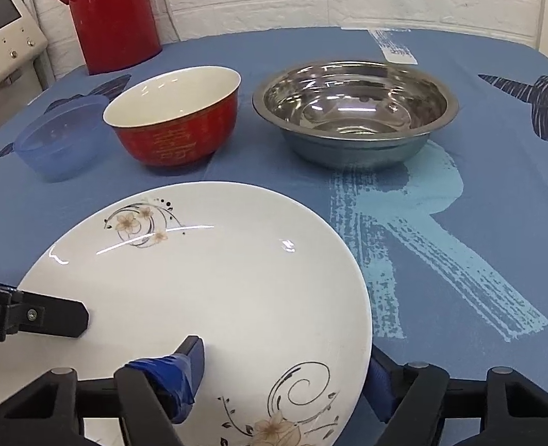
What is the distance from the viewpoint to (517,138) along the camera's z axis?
0.29 m

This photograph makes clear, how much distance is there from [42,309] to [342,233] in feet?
0.54

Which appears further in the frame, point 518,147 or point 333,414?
point 518,147

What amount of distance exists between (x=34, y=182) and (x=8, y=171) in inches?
2.86

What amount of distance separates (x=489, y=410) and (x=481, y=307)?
4.89 inches

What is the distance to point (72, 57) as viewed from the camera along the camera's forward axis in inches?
26.60

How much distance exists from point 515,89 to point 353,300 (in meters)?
0.40

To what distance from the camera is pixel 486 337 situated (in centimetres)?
15.9

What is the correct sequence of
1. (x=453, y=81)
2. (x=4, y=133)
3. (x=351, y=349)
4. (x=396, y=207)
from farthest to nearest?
(x=4, y=133) → (x=453, y=81) → (x=396, y=207) → (x=351, y=349)

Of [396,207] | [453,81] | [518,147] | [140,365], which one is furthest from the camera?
[453,81]

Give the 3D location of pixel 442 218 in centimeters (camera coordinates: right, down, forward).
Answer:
(10.4, -0.4, 22.2)

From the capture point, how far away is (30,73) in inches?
25.93

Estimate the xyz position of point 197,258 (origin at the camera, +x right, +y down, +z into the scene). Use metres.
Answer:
(-0.036, 0.016, 0.177)

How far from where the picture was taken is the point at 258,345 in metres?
0.15

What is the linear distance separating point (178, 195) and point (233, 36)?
1.694 feet

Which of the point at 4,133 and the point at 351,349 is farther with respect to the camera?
the point at 4,133

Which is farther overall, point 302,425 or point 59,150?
point 59,150

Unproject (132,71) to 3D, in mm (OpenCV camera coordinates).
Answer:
(-221, -240, 542)

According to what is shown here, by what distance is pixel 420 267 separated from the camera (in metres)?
0.20

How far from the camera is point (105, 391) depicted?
0.08m

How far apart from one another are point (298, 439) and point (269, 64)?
443mm

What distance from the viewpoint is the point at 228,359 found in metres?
0.14

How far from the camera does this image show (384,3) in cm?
55.8
